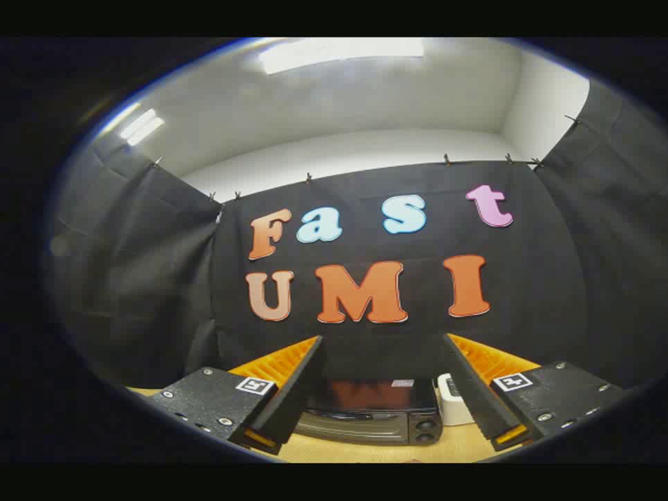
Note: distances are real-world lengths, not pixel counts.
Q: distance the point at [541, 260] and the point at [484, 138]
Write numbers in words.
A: seventy-two inches
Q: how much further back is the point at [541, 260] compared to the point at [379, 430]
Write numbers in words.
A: fifteen inches
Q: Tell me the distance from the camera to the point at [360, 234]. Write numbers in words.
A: forty-four inches
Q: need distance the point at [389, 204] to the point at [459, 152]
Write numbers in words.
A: fifty-two inches
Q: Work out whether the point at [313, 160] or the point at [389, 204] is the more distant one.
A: the point at [313, 160]
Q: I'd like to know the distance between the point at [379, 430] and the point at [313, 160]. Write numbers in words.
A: eighty-seven inches
